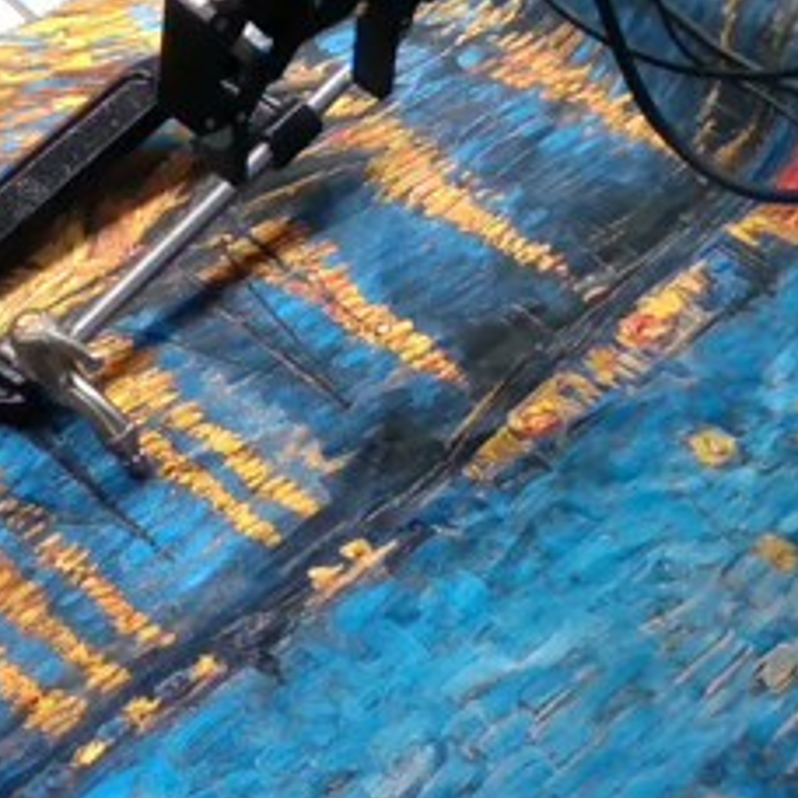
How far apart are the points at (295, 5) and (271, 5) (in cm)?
1.1
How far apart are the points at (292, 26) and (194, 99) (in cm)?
5.1
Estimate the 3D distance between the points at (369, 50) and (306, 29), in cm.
8.2
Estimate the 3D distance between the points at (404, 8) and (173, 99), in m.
0.121
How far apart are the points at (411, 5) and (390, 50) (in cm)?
2.2
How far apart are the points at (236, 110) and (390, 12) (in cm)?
8.6
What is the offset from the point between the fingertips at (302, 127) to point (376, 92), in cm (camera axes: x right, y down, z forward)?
3.5, -1.9, 1.5
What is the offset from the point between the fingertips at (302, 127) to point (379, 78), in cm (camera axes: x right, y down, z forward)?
3.6, -2.4, 0.7
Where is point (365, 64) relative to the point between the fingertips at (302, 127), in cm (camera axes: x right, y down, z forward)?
3.0, -3.2, 1.0
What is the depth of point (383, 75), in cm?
75.3
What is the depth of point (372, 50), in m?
0.750
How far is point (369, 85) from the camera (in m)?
0.765
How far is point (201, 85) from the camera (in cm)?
66.1
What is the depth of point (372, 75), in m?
0.759
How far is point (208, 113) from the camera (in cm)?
67.4
